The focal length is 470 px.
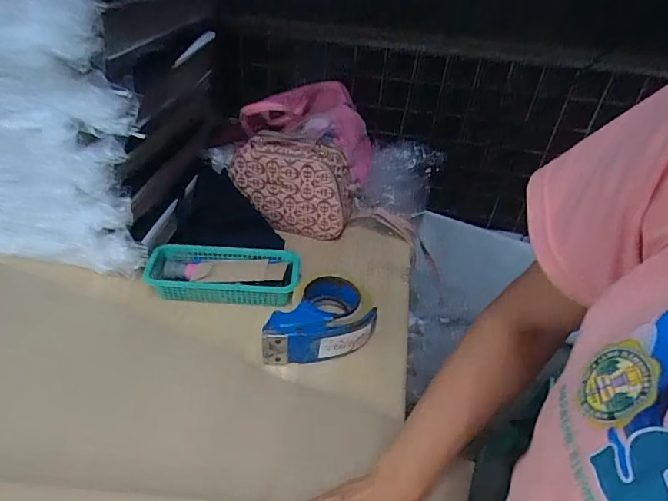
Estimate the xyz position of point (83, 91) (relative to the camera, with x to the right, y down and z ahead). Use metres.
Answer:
(-0.293, -0.186, 0.522)

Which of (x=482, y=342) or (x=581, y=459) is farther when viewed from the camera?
(x=482, y=342)

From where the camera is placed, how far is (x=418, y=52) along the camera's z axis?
3.038 ft

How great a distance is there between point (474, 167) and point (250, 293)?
607 millimetres

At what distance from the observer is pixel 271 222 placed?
854 millimetres

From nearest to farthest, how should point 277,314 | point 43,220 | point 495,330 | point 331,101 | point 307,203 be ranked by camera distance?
point 495,330
point 277,314
point 43,220
point 307,203
point 331,101

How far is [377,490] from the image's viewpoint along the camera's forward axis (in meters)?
0.464

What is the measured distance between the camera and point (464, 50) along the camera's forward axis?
0.932 meters

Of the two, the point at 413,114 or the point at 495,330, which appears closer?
the point at 495,330

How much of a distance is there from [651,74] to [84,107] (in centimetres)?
101.2

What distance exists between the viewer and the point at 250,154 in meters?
0.782

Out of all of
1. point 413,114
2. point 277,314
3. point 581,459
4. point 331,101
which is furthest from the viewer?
point 413,114

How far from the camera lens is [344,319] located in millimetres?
642

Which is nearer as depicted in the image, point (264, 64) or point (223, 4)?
point (223, 4)

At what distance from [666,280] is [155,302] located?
0.649 metres

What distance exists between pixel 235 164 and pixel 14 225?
1.202 ft

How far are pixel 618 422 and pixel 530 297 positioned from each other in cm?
20.2

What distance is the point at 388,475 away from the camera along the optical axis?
468mm

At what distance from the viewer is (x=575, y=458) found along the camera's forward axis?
0.224 meters

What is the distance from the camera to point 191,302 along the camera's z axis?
71.2cm

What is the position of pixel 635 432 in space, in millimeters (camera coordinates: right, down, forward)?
(122, 74, 204)

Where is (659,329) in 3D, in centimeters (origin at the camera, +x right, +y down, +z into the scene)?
(14.0, 3.4, 21.8)

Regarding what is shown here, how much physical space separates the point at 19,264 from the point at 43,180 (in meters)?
0.203
